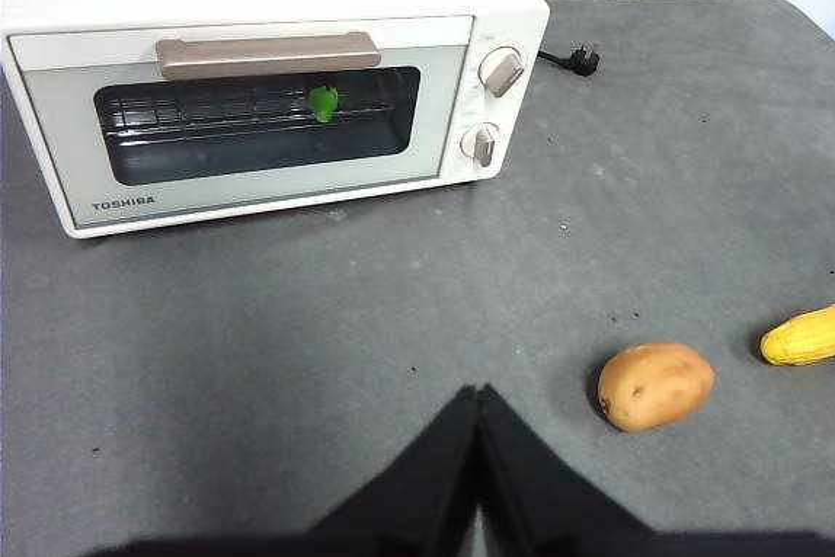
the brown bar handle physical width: 2 cm
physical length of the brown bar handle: 13 cm
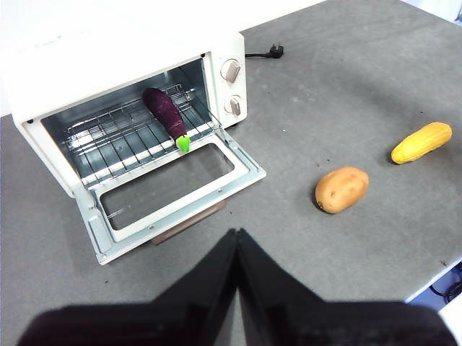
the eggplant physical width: 4 cm
